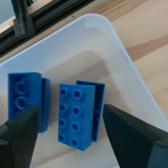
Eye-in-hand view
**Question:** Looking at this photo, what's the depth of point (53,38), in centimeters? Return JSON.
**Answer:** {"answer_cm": 13.8}

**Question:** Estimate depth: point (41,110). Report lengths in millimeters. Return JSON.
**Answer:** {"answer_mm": 163}

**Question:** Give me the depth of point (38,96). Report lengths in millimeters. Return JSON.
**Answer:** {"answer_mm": 155}

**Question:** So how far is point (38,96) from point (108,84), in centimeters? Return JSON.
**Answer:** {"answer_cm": 8.7}

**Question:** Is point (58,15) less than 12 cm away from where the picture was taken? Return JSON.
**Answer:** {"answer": false}

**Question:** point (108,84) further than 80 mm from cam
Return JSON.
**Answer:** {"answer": true}

